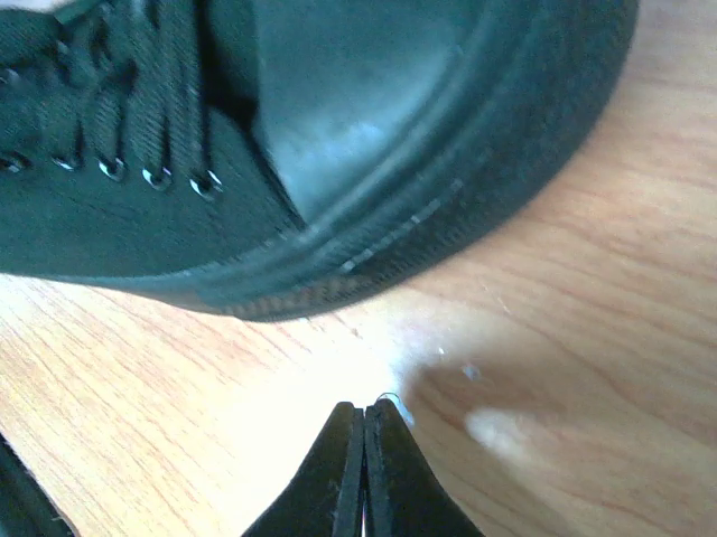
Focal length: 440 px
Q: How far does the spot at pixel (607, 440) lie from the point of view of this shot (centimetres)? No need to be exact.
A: 8 centimetres
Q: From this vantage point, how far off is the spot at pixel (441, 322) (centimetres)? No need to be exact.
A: 10 centimetres
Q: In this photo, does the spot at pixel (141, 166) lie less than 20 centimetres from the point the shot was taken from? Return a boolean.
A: true
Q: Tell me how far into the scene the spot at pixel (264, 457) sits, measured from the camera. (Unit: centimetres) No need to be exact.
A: 12 centimetres
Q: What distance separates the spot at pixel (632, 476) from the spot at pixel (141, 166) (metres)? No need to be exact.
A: 0.11 metres
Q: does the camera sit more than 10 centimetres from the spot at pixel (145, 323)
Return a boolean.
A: true
